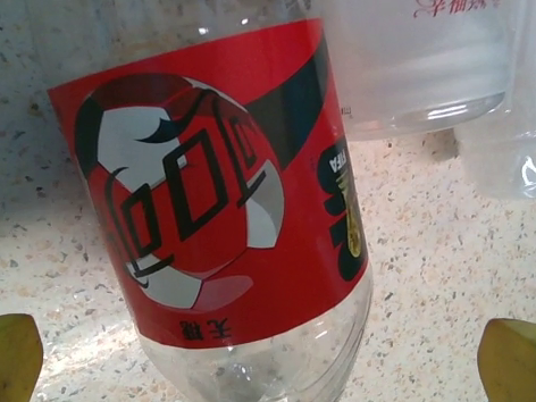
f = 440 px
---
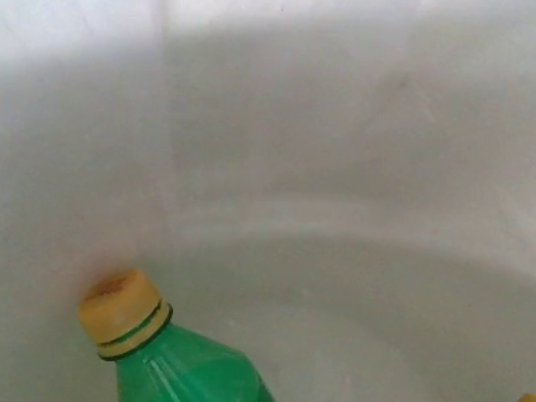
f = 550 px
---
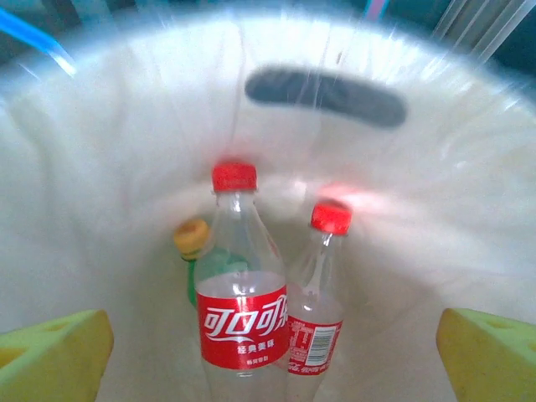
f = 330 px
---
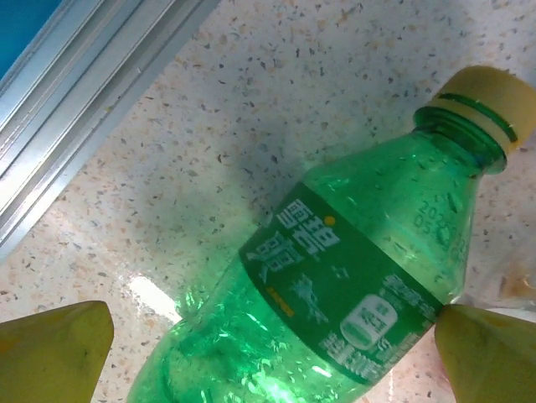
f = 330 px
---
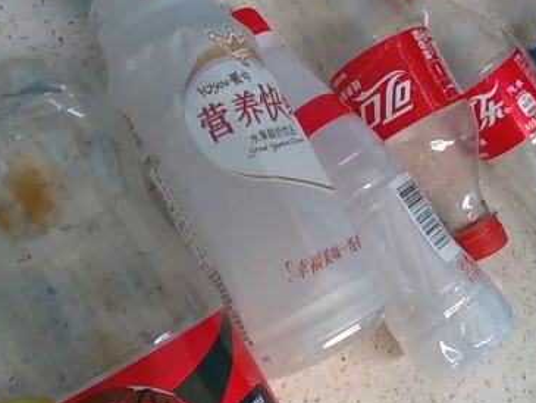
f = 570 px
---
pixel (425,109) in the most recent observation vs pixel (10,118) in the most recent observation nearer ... pixel (10,118) in the most recent observation
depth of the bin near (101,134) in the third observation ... 15.0 cm
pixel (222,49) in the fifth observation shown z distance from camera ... 22.6 cm
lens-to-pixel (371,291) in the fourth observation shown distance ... 8.3 cm
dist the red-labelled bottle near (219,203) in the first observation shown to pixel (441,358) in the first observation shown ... 20.0 cm
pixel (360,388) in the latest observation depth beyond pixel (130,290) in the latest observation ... 5.8 cm
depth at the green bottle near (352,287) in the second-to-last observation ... 8.4 cm
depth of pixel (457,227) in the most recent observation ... 30.4 cm
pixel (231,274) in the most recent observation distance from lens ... 21.8 cm
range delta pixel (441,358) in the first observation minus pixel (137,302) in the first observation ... 13.5 cm
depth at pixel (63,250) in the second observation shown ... 17.0 cm
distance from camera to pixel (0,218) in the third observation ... 11.8 cm
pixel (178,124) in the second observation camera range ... 14.6 cm
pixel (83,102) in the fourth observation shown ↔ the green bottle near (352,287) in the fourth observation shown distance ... 12.1 cm
